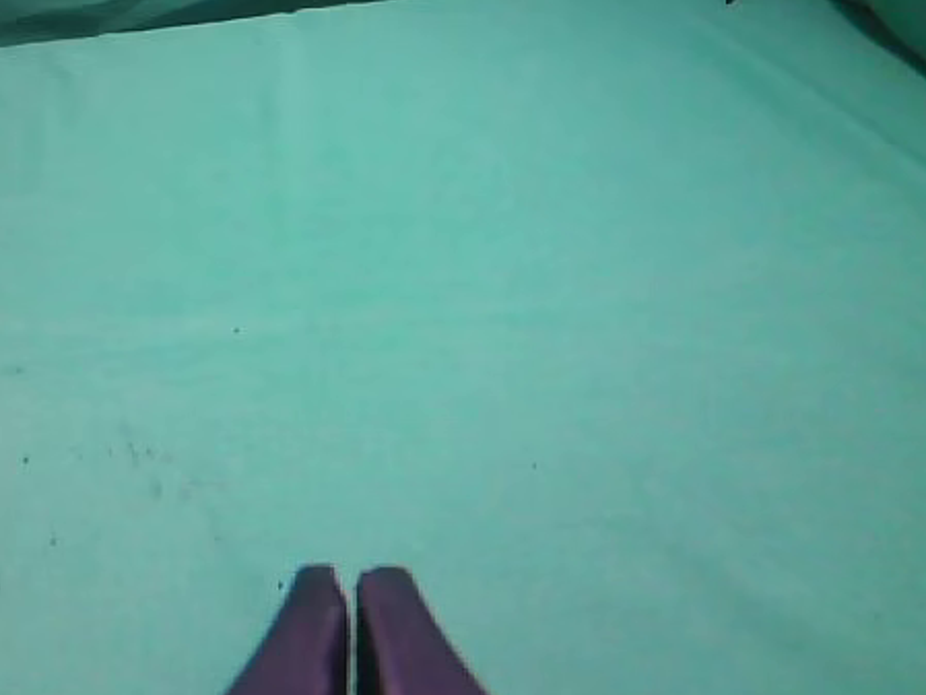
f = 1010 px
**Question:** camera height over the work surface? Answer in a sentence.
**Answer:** It's 8.9 inches up.

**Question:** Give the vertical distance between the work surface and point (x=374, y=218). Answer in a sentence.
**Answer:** It's 0.0 inches up.

